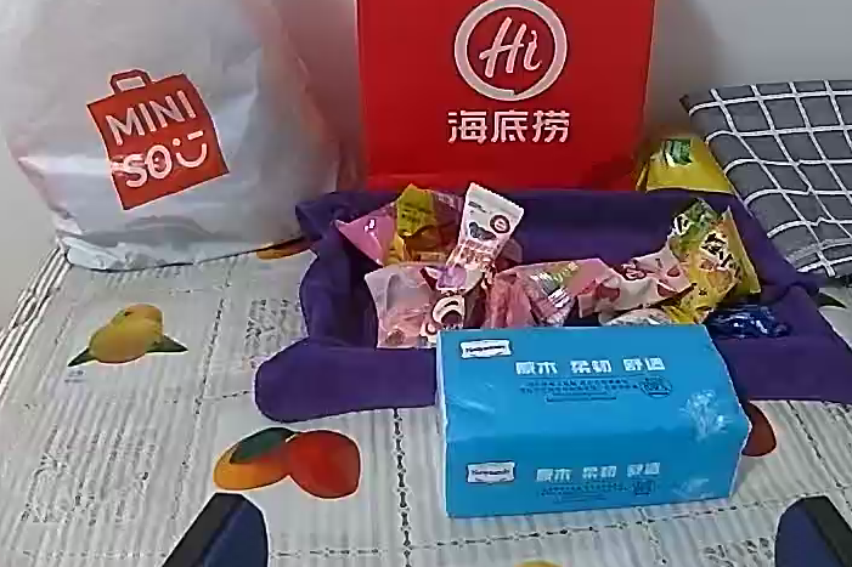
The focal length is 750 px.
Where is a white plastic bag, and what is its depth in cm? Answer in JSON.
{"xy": [145, 78], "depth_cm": 45.5}
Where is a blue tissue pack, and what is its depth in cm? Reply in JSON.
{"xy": [618, 413], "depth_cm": 35.8}
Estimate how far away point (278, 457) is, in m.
0.39
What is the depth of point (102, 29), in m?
0.42
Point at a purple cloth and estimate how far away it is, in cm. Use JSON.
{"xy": [334, 369], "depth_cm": 41.7}
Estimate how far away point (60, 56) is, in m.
0.43
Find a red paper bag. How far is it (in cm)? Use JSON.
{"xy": [503, 7], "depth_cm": 51.5}
